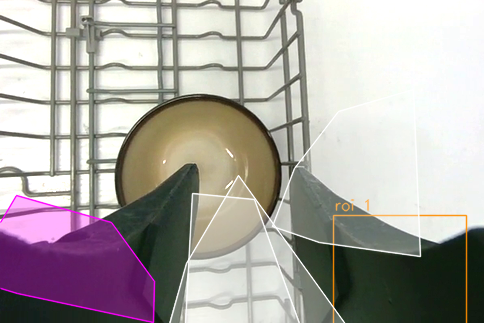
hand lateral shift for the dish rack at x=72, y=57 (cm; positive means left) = 15
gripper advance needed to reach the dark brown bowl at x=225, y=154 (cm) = 9
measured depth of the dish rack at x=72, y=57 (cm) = 29
